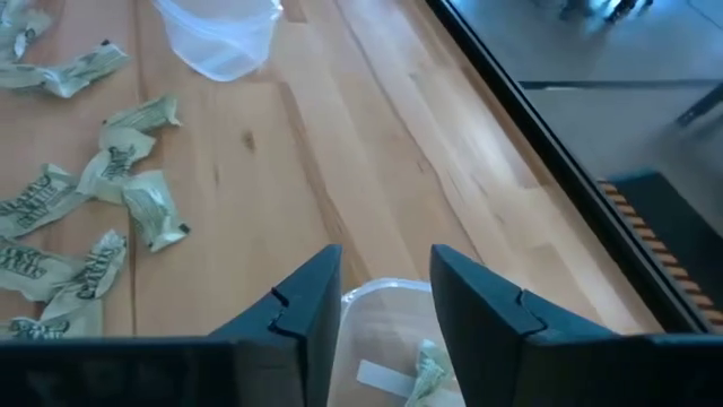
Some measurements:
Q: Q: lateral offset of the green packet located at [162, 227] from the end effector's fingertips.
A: Probably 0.131 meters to the left.
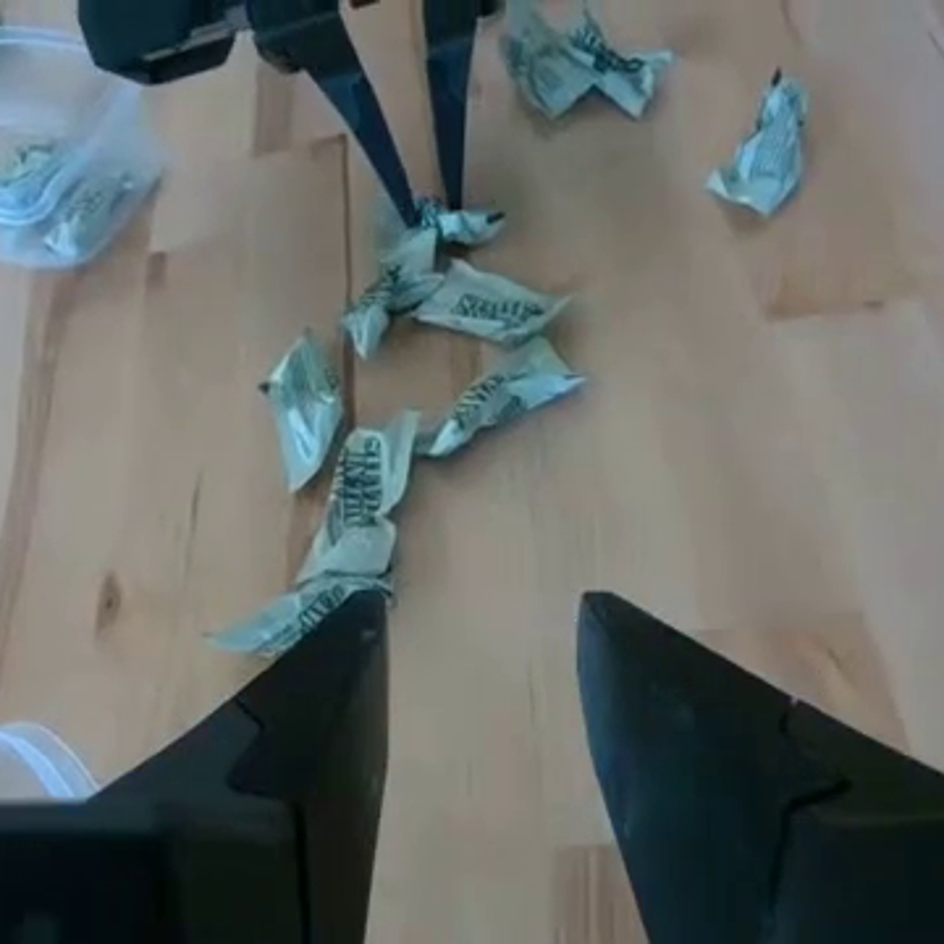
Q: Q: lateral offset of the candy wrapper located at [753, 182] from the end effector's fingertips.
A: Probably 0.102 meters to the right.
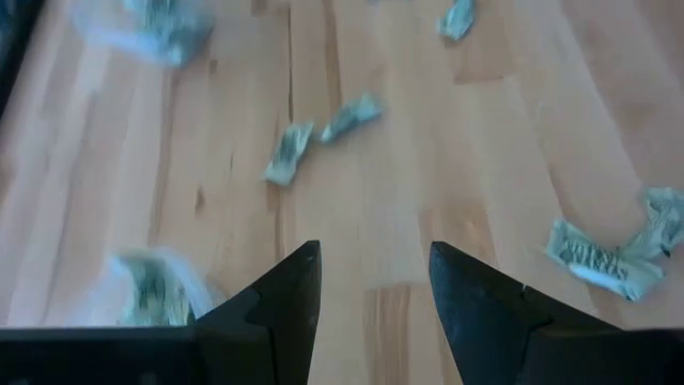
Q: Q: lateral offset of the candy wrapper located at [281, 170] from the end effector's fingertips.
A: Probably 0.059 meters to the left.
